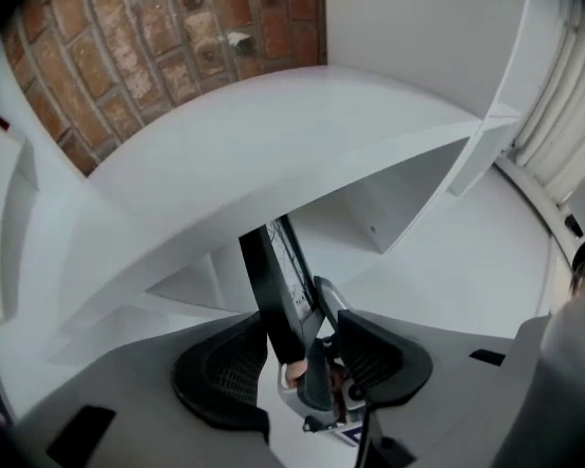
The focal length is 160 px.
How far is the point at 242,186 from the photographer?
48mm

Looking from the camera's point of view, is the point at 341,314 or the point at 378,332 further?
the point at 341,314

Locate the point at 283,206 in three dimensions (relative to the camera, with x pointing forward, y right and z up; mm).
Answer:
(52, -3, 9)

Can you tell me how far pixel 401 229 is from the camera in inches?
8.44

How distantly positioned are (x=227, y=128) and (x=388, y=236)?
276 mm

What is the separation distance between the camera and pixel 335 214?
0.358 meters

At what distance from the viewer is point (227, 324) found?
0.067 metres

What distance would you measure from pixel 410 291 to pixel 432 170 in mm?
329

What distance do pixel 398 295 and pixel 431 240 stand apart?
0.178 metres

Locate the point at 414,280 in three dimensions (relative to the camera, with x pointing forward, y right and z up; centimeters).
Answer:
(33.7, 30.9, -12.0)

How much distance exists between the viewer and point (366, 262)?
294 mm

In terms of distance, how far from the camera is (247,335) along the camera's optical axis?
7.0 centimetres

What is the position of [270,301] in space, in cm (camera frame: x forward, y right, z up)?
(9.8, -1.4, -4.3)

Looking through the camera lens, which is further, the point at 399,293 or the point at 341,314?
the point at 399,293

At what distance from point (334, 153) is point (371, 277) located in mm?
374

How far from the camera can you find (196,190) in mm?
51

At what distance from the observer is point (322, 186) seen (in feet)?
0.170

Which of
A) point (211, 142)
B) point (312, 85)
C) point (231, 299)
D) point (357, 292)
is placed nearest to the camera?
point (211, 142)

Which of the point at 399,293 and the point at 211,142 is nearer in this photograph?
the point at 211,142

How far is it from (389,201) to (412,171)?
66 millimetres

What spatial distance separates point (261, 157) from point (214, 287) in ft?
1.087

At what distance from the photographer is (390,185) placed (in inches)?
7.76

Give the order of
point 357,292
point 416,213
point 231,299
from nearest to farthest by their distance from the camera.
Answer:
point 416,213 < point 231,299 < point 357,292
